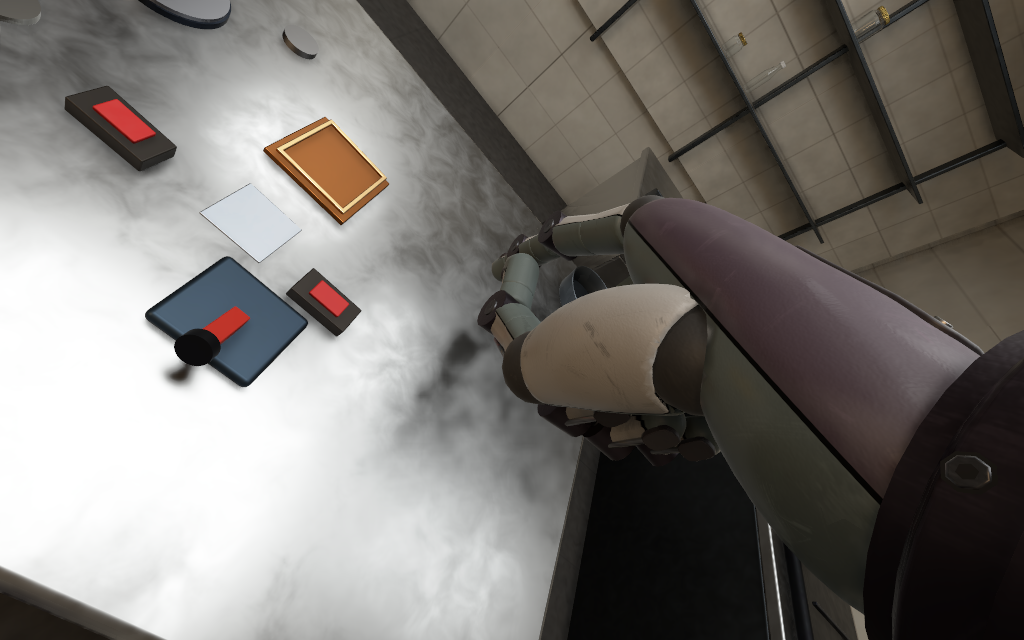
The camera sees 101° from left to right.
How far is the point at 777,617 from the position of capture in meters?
1.35

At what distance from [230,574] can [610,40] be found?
291.3 cm

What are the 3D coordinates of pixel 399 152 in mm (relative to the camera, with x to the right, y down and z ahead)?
(-226, -336, 852)

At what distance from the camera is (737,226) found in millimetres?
91

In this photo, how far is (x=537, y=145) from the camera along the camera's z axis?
308.9 cm

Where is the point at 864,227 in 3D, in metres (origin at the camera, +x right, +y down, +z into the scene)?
(2.256, -0.592, 2.716)

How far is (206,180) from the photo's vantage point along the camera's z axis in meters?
0.56

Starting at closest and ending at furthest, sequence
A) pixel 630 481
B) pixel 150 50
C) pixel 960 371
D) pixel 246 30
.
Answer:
1. pixel 960 371
2. pixel 150 50
3. pixel 246 30
4. pixel 630 481

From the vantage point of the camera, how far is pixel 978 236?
8.491 ft

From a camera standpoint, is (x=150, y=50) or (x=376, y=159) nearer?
(x=150, y=50)

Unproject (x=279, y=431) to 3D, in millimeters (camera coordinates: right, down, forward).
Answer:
(-284, 136, 519)

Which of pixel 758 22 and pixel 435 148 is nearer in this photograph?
pixel 435 148

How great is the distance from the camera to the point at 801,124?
2463 mm

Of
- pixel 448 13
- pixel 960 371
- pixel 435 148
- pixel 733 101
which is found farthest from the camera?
pixel 448 13

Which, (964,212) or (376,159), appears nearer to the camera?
(376,159)

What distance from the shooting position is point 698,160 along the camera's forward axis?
9.036 feet

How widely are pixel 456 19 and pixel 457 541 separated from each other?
10.109 ft

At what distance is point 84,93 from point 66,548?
0.48 metres

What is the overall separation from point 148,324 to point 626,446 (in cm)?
54.8

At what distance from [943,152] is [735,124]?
1.09 m

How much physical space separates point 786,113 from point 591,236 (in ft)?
9.89

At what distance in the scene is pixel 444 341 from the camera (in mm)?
759

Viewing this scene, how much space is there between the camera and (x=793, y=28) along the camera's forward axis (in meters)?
2.21
